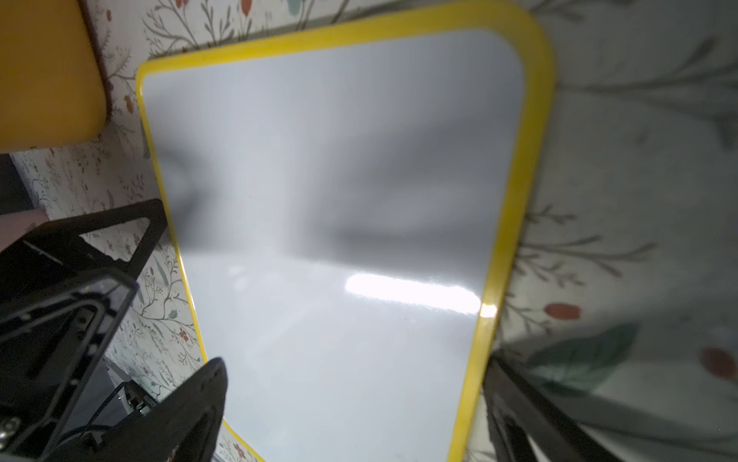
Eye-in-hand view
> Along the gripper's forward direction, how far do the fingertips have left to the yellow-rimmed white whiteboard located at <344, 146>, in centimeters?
3.8 cm
